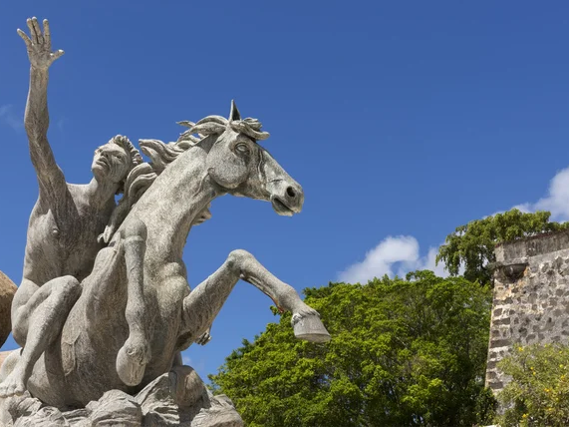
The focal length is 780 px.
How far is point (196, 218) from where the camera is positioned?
205 inches

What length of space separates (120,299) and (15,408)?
0.93 meters

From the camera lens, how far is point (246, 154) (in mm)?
5191

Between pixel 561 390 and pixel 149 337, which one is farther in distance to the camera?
pixel 561 390

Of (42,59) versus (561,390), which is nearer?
(42,59)

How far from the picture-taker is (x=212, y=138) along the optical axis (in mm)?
5328

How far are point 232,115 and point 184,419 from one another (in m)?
2.02

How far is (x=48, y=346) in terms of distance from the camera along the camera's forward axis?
483cm

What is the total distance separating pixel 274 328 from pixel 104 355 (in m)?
24.5

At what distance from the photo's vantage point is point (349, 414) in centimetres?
2545

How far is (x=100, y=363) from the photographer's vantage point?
4699 mm

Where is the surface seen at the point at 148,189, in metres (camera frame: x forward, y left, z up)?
(5.27, 0.92, 0.17)

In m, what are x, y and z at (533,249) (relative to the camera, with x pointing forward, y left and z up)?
(21.74, -6.94, -1.01)

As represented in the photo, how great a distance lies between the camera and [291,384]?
25766mm

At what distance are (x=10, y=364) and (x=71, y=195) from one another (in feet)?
4.03

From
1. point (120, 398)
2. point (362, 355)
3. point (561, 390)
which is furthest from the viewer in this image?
point (362, 355)

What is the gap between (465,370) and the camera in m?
26.6

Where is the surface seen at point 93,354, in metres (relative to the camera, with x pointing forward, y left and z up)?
(4.69, 1.15, -0.85)

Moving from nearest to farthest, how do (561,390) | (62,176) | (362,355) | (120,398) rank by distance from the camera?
(120,398)
(62,176)
(561,390)
(362,355)

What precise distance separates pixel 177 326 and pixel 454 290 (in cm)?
2446

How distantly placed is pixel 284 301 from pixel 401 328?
23.2 metres

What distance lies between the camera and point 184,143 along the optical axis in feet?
18.0

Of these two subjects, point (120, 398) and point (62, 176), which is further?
point (62, 176)
